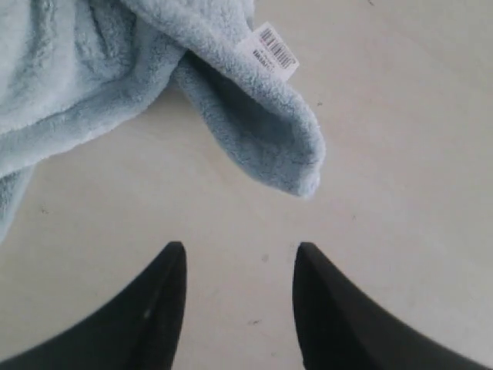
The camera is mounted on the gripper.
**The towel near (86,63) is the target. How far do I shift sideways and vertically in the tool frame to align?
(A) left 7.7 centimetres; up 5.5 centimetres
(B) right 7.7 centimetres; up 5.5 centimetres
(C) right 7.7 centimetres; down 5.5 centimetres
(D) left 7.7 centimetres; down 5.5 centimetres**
(A) left 7.7 centimetres; up 5.5 centimetres

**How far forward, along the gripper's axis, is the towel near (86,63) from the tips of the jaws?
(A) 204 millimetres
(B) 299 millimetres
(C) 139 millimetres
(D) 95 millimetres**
(D) 95 millimetres

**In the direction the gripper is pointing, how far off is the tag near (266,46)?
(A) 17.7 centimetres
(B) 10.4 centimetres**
(B) 10.4 centimetres

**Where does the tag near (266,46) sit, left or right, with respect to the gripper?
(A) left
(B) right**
(B) right

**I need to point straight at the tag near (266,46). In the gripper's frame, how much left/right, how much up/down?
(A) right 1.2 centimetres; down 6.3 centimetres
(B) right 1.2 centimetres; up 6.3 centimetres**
(B) right 1.2 centimetres; up 6.3 centimetres

